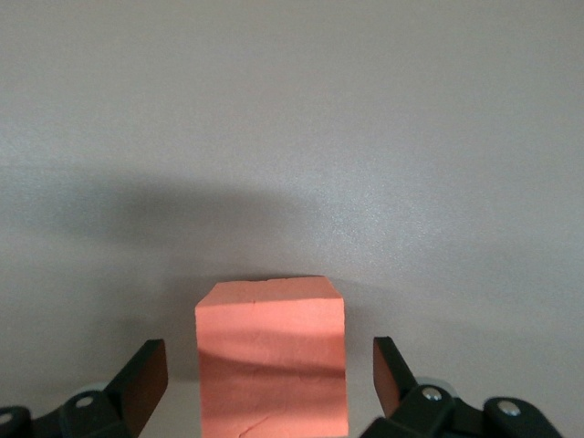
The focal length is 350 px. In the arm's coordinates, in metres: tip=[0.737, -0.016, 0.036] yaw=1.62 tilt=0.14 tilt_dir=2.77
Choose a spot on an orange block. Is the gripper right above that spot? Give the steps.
Orange block: at (272, 355)
Where the gripper would land: (271, 348)
Error right in the picture ≈ 0.000 m
Error up in the picture ≈ 0.008 m
Picture right, in the arm's axes = (cos(yaw), sin(yaw)) = (cos(1.62), sin(1.62)) = (-0.049, 0.999)
Picture up, in the arm's axes = (-sin(yaw), cos(yaw)) = (-0.999, -0.049)
Move = error right × picture right + error up × picture up = 0.000 × (-0.049, 0.999) + 0.008 × (-0.999, -0.049) = (-0.008, 0.000) m
Target = tip + move = (0.737, -0.016) + (-0.008, 0.000) = (0.729, -0.016) m
Length of the move = √((-0.008)² + 0.000²) = 0.008 m
Lined up (within 0.02 m)? 0.008 < 0.02, so yes
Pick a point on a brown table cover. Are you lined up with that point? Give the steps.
Brown table cover: at (292, 119)
Where the gripper would land: (271, 348)
Error right in the picture ≈ 0.013 m
Error up in the picture ≈ 0.117 m
Picture right, in the arm's axes = (cos(yaw), sin(yaw)) = (cos(1.62), sin(1.62)) = (-0.049, 0.999)
Picture up, in the arm's axes = (-sin(yaw), cos(yaw)) = (-0.999, -0.049)
Move = error right × picture right + error up × picture up = 0.013 × (-0.049, 0.999) + 0.117 × (-0.999, -0.049) = (-0.118, 0.007) m
Target = tip + move = (0.737, -0.016) + (-0.118, 0.007) = (0.619, -0.009) m
Length of the move = √((-0.118)² + 0.007²) = 0.118 m
Lined up (within 0.02 m)? 0.118 ≥ 0.02, so no
